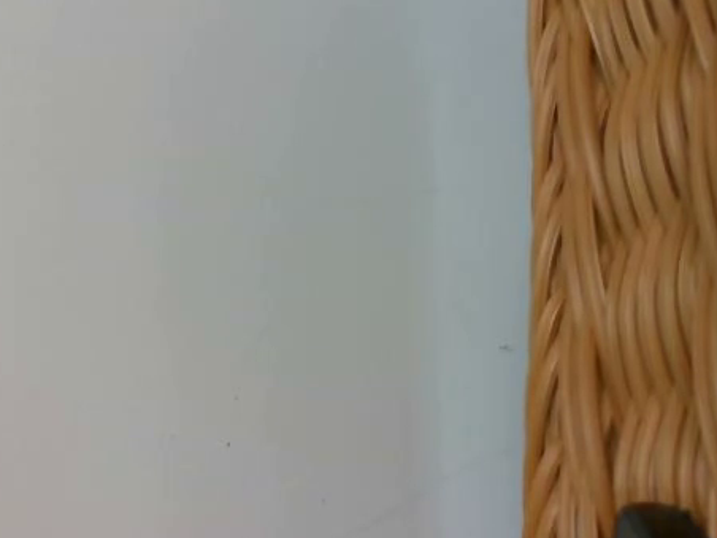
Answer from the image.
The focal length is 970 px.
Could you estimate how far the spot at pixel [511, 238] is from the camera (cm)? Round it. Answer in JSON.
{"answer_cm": 40}
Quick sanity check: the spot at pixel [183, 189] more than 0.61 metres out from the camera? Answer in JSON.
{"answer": false}
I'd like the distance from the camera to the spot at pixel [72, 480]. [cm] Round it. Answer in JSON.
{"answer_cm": 28}
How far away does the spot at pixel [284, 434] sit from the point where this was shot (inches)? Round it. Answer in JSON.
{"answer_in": 13}
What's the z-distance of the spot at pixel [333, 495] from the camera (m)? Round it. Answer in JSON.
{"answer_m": 0.33}
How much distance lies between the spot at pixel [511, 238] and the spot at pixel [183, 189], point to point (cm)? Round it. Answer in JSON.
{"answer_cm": 14}
